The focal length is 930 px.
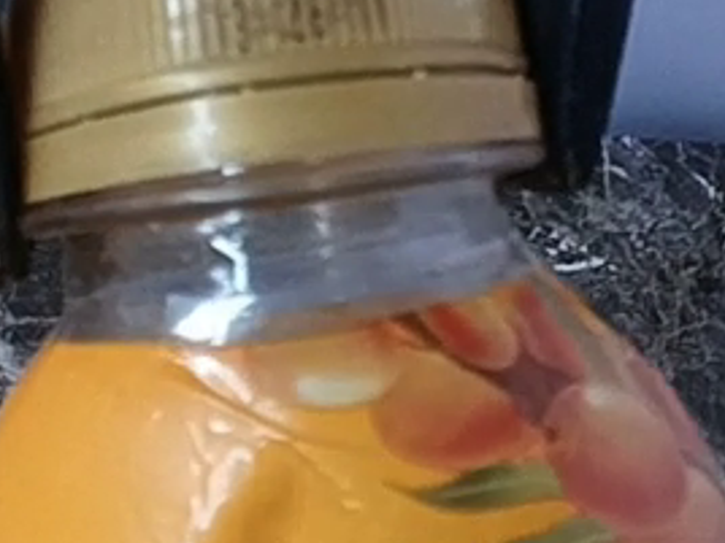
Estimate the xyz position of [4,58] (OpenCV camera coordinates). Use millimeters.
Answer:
(-24, -14, 58)

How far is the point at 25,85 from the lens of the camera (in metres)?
0.058

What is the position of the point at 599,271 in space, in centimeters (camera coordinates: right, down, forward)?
(14.5, 0.1, 55.8)

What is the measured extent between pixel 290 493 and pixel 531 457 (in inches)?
0.54

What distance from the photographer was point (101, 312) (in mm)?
58

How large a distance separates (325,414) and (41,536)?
2.1cm

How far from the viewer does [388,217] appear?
55 millimetres

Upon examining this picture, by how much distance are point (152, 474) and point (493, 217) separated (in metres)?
0.027

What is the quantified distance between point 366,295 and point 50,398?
22 mm

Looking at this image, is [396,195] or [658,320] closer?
[396,195]

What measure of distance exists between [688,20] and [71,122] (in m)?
0.679

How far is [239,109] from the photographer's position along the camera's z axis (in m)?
0.051

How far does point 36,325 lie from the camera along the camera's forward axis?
0.450 meters

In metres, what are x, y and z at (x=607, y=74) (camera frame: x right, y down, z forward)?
(0.019, -0.015, 0.068)

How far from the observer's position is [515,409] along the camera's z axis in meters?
0.053

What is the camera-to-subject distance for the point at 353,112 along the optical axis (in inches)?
2.05

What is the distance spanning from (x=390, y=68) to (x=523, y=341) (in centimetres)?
1.8

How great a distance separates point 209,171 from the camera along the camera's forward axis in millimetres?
51

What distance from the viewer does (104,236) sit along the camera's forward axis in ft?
0.186

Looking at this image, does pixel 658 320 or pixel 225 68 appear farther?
pixel 658 320
